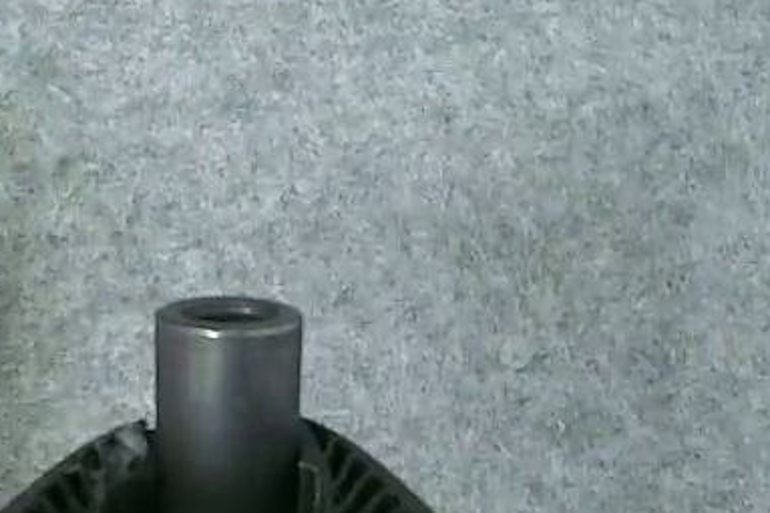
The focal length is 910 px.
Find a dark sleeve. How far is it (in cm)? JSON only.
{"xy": [228, 395], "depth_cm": 12.1}
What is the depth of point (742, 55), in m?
0.332
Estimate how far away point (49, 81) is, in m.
0.314
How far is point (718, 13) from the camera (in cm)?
33.5
